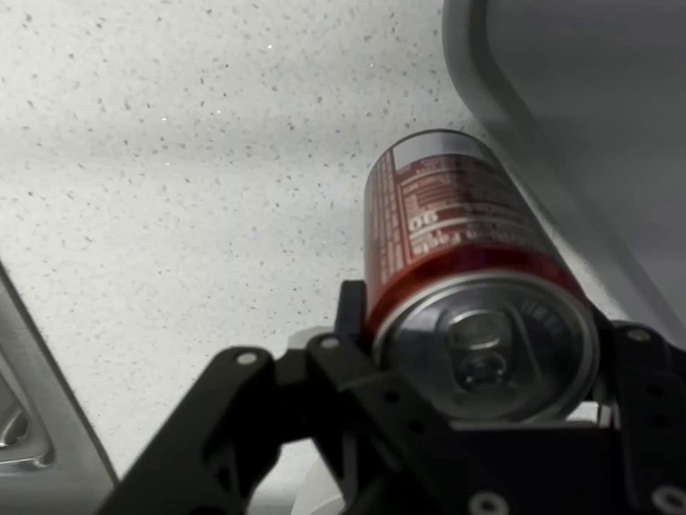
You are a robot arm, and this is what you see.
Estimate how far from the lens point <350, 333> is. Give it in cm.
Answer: 13.5 centimeters
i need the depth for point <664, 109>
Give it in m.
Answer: 0.244 meters
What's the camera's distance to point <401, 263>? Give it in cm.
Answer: 13.5 centimeters
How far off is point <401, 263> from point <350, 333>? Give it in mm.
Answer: 23 millimeters
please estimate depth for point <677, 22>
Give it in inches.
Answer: 8.7 inches
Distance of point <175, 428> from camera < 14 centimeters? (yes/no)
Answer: yes
